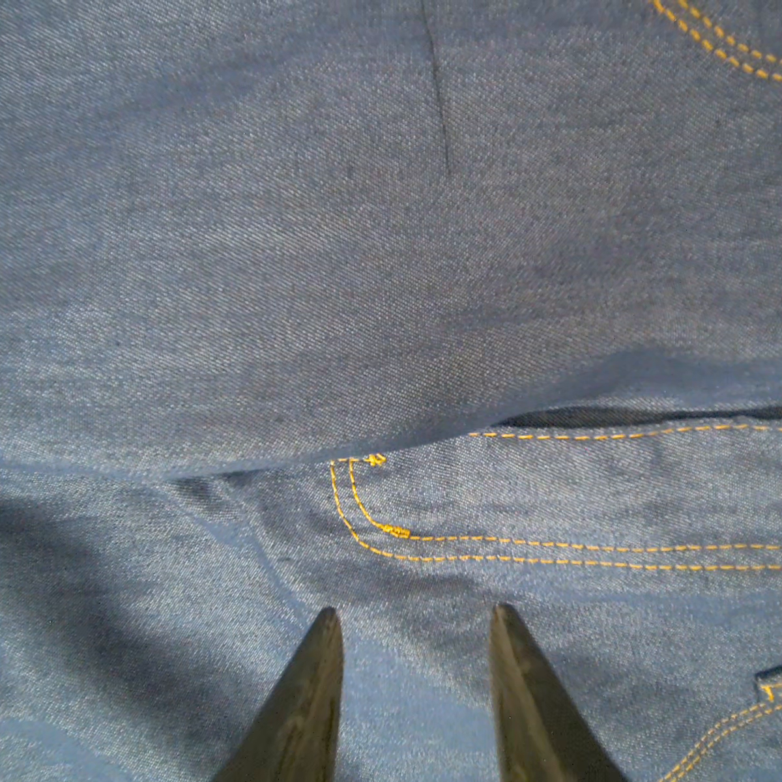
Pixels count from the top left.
Does the end effector need a leftward or rightward shift to align with the fly near (x=560, y=542)?
a) right
b) left
a
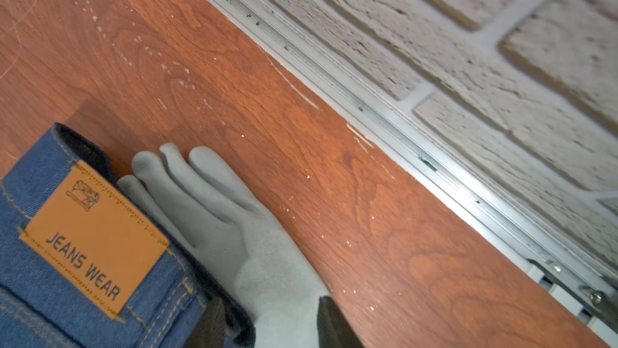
Does the end effector need a leftward or rightward shift to align with the grey glove near (x=237, y=229)?
a) right
b) left
b
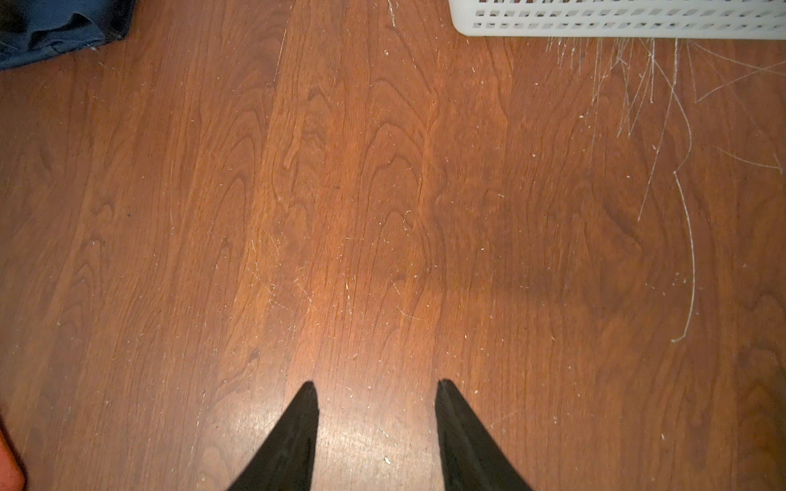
Does the end effector need a leftward or rightward shift to align with the white basket near (x=638, y=28)?
a) left
b) right
b
